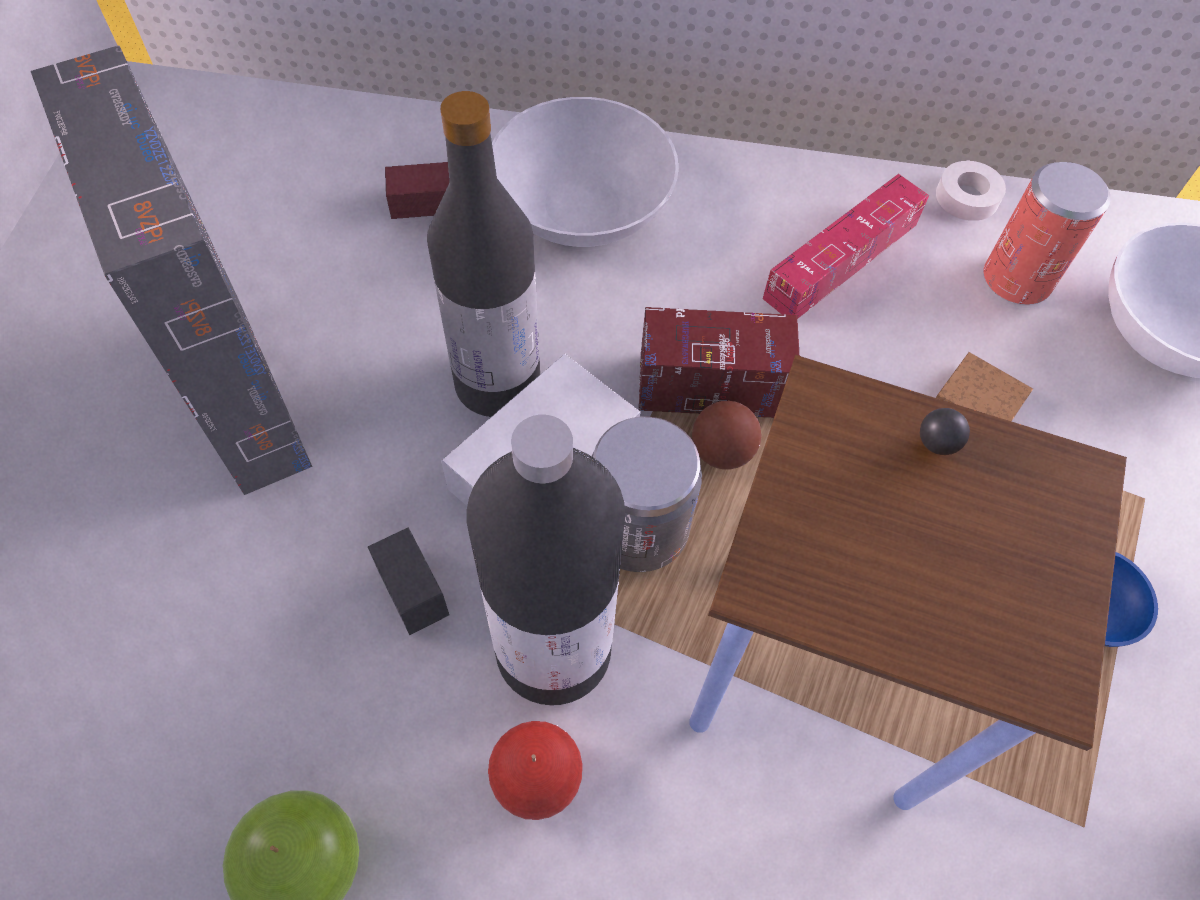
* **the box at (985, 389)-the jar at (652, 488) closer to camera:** jar
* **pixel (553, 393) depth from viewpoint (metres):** 0.80
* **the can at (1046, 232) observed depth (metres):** 0.84
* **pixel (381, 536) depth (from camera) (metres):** 0.79
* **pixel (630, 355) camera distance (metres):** 0.88
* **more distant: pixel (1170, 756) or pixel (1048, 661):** pixel (1170, 756)
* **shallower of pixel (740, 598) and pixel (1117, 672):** pixel (740, 598)
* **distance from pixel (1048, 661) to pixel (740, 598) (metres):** 0.15
